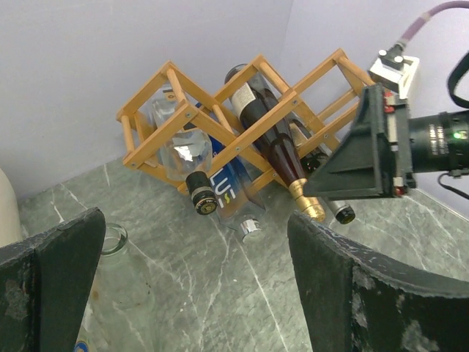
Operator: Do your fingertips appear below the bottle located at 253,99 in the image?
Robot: Yes.
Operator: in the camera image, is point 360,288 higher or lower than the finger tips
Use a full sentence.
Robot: In the camera image, point 360,288 appears lower than the finger tips.
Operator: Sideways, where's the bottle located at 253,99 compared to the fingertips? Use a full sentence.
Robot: Lining my fingers up with the bottle located at 253,99 takes a sideways move of 3.1in to the right.
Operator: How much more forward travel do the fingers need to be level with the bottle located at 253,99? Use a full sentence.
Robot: In the gripper's forward direction, the gap from the tips to the bottle located at 253,99 measures 14.0in.
